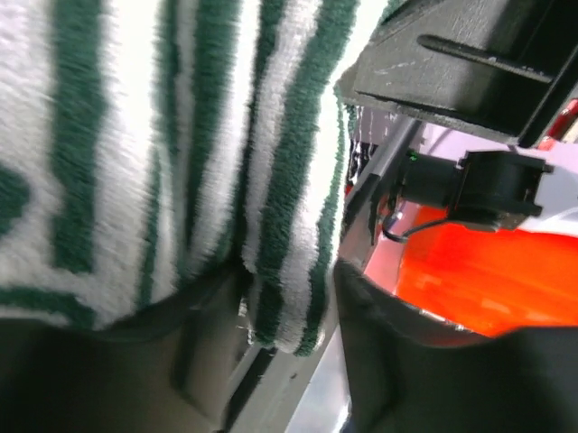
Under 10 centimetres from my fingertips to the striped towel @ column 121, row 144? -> Yes.
